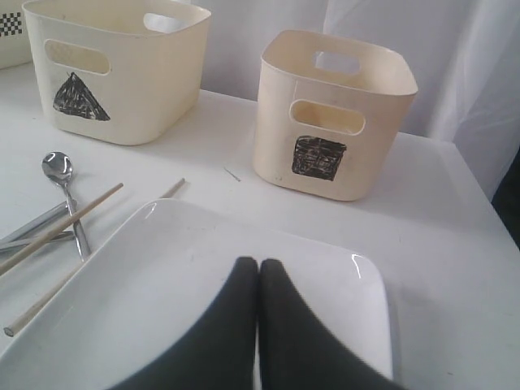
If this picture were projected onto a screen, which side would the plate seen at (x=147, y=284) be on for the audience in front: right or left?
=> Left
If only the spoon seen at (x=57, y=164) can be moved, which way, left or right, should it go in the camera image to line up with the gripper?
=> Right
